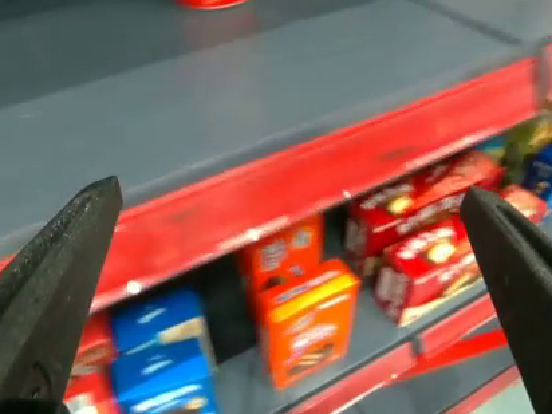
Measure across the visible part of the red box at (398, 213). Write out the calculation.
Real size ≈ 24.7 cm
Edge pixels: (347, 249), (483, 154)
Size in the image = sqrt((483 - 347)^2 + (249 - 154)^2) = 166 px
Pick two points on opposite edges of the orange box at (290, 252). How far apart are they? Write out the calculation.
Real size ≈ 11.0 cm
Edge pixels: (242, 274), (322, 239)
Size in the image = sqrt((322 - 242)^2 + (274 - 239)^2) = 87 px
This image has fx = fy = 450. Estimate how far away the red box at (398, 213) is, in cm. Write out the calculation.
Distance from the camera = focal length * real size / size in the image = 450 * 24.7 / 166 = 67.0 cm
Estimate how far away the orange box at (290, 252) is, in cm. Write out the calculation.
Distance from the camera = focal length * real size / size in the image = 450 * 11.0 / 87 = 56.9 cm
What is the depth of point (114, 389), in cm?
43.8
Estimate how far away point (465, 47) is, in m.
0.30
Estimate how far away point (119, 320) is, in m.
0.49
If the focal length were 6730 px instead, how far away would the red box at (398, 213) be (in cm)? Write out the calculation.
Distance from the camera = focal length * real size / size in the image = 6730 * 24.7 / 166 = 1001.4 cm
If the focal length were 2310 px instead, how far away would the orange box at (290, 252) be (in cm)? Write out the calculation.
Distance from the camera = focal length * real size / size in the image = 2310 * 11.0 / 87 = 292.1 cm
